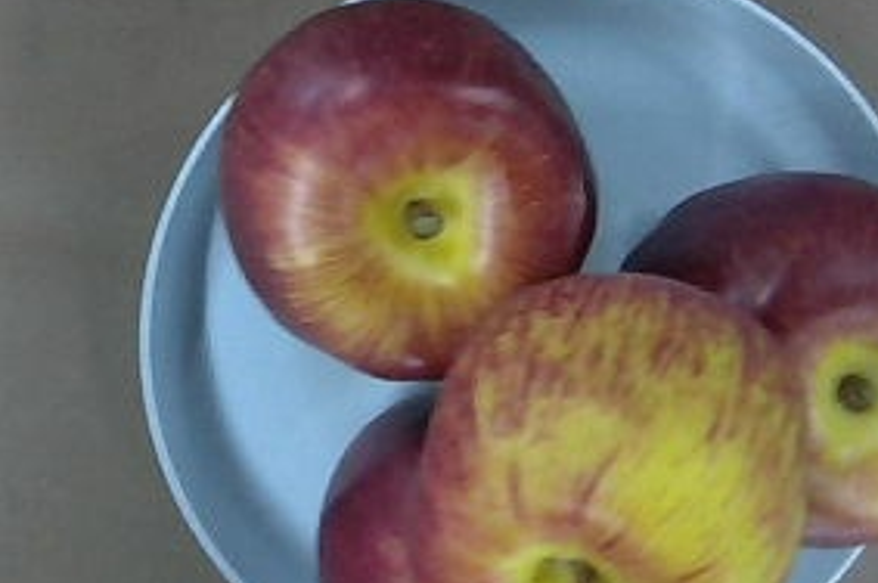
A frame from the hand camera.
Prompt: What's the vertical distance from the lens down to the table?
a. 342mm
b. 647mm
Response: a

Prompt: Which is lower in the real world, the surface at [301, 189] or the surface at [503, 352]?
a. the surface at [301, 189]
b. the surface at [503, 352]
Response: a

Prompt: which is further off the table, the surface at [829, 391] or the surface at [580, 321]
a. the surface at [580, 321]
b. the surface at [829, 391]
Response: a

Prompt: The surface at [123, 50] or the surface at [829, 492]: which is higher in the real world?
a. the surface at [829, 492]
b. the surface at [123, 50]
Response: a

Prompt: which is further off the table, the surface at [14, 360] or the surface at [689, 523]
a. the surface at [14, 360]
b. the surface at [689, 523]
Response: b

